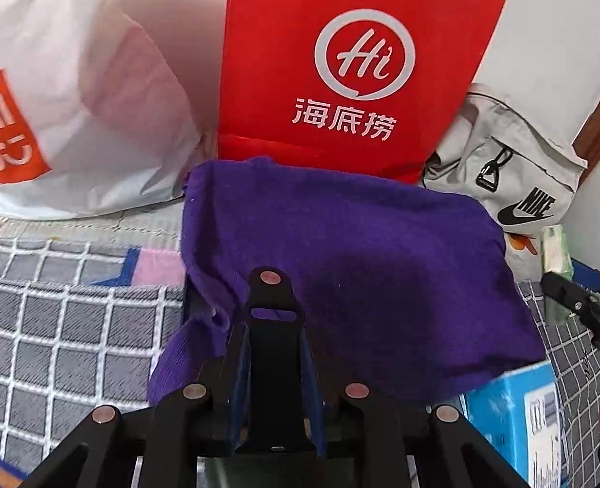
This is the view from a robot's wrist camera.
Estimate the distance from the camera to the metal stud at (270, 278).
13.7 centimeters
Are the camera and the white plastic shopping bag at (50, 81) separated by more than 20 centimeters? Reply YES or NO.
NO
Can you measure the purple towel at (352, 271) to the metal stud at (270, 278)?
14.2 centimeters
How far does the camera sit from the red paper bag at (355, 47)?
19.9 centimeters
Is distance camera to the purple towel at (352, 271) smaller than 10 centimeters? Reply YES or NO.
NO
